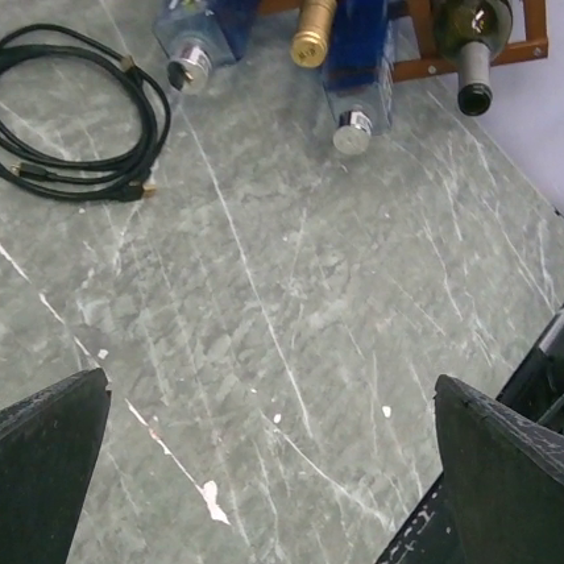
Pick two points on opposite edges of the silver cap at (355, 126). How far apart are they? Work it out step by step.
Physical size ≈ 3.9 cm
Endpoints: (346, 153), (361, 110)
Apparent size = √((361 - 346)² + (153 - 110)²) = 46 px
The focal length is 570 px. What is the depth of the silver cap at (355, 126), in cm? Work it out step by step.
Distance from the camera = focal length × physical size / apparent size = 570 × 3.9 / 46 = 48.3 cm
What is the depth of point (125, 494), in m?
0.38
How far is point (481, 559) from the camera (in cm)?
11.1
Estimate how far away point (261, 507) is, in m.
0.42
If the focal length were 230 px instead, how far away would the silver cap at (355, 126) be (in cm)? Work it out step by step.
Distance from the camera = focal length × physical size / apparent size = 230 × 3.9 / 46 = 19.5 cm
